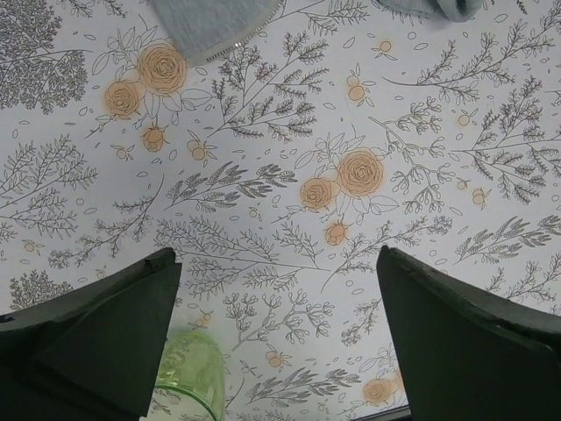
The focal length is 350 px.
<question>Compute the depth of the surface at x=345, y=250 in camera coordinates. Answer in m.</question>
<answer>0.304</answer>
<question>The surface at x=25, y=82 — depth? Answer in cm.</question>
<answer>27.0</answer>
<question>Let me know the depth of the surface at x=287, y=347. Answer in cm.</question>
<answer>32.0</answer>
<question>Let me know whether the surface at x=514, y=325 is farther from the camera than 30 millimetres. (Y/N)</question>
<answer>Y.</answer>
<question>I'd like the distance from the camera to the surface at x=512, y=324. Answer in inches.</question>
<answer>2.4</answer>
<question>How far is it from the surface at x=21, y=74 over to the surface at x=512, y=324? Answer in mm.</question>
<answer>349</answer>
